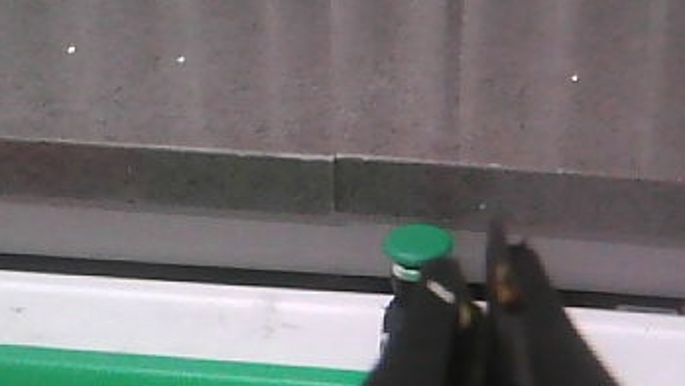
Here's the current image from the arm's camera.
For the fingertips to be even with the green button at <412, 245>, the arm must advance 14.2 in.
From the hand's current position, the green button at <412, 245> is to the left.
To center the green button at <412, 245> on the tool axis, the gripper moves 1.3 in to the left and 8.1 in down.
